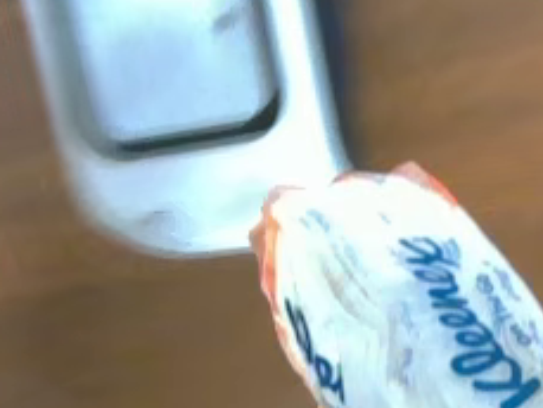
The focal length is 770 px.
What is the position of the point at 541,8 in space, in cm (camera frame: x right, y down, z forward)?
(10.1, -7.4, 27.8)

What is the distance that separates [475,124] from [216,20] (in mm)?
102

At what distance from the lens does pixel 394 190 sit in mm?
102

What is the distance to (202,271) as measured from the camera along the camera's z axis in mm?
315

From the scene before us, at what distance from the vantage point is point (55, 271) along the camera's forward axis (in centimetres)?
34.3

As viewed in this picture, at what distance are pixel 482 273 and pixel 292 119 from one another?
0.15 metres

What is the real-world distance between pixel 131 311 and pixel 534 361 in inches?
10.14

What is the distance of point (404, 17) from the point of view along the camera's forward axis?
300mm

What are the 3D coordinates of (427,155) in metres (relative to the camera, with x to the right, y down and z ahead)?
(0.059, -0.018, 0.286)

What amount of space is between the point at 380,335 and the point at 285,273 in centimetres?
1.8

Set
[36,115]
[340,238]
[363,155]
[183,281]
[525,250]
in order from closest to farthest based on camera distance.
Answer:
[340,238]
[525,250]
[363,155]
[183,281]
[36,115]

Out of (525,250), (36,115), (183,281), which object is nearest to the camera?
(525,250)

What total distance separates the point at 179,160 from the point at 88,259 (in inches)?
4.01

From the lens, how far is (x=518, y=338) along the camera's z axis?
0.09 meters

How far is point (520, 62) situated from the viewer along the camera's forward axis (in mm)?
278

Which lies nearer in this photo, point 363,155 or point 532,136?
point 532,136

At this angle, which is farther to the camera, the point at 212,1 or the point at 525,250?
the point at 525,250

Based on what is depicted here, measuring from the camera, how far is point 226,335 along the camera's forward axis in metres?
0.31

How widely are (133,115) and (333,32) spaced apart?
96 millimetres

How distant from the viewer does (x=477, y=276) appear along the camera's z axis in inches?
3.56

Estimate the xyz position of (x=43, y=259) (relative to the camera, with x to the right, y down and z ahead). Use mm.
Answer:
(-90, 24, 346)

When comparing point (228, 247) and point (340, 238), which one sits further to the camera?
point (228, 247)

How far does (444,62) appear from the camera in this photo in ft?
0.95
